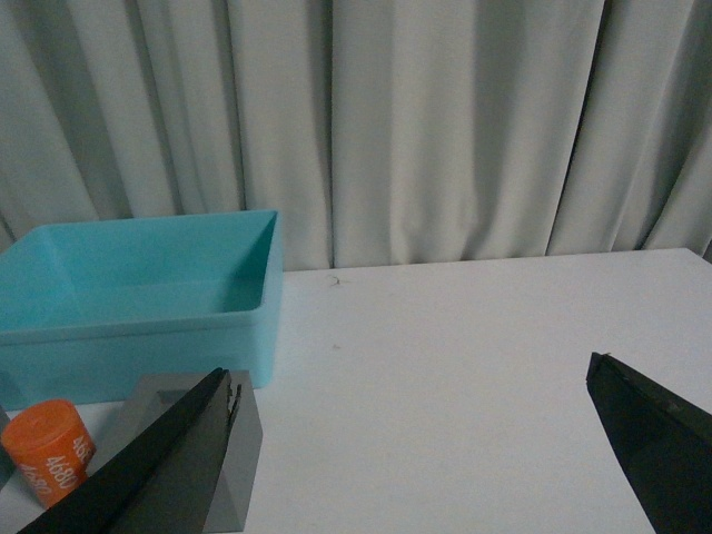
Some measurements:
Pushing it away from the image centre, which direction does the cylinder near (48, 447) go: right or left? Left.
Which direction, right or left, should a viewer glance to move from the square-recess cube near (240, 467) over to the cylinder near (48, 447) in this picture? Left.
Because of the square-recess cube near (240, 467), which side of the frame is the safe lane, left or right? Right.
